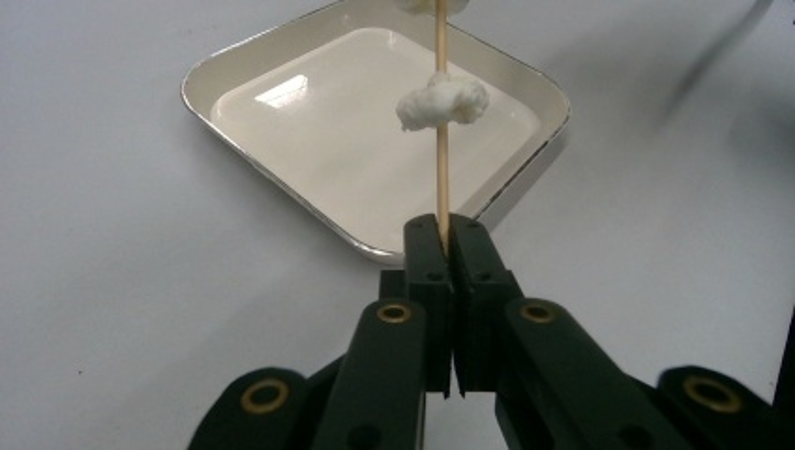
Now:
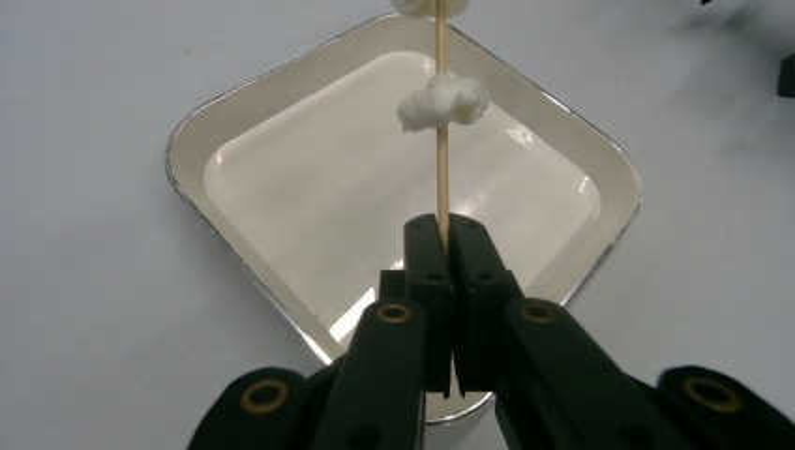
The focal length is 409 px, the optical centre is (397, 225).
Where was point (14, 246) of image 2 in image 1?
[57, 167]
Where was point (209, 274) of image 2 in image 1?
[222, 182]
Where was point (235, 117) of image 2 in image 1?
[237, 69]
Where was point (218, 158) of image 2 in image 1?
[224, 102]
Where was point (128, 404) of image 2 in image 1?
[162, 271]
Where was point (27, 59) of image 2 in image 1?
[56, 39]
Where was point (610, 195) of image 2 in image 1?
[549, 119]
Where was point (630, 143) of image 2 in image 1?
[566, 88]
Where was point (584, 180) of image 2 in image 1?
[528, 112]
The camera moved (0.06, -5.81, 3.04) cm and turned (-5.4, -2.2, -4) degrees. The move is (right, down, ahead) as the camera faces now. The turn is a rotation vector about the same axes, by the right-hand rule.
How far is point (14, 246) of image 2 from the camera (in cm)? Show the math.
In image 1: (57, 167)
Lens distortion: small
Without the rotation = (57, 167) rotated by (5.4, 2.2, 4) degrees = (82, 106)
Shift in y = 106 − 246 = -140 px
Pixels from centre = 106 − 225 = -119 px
Depth = (focal length × move down − pixels from centre × move ahead) ÷ shift = (409 × (-5.81) − (-119) × 3.04) ÷ (-140) = (-2376.29 − (-361.76)) ÷ (-140) = -2014.53 ÷ (-140) = 14.4 cm
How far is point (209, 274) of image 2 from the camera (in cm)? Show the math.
In image 1: (222, 182)
Lens distortion: small
Without the rotation = (222, 182) rotated by (5.4, 2.2, 4) degrees = (242, 132)
Shift in y = 132 − 274 = -142 px
Pixels from centre = 132 − 225 = -93 px
Depth = (focal length × move down − pixels from centre × move ahead) ÷ shift = (409 × (-5.81) − (-93) × 3.04) ÷ (-142) = (-2376.29 − (-282.72)) ÷ (-142) = -2093.57 ÷ (-142) = 14.7 cm
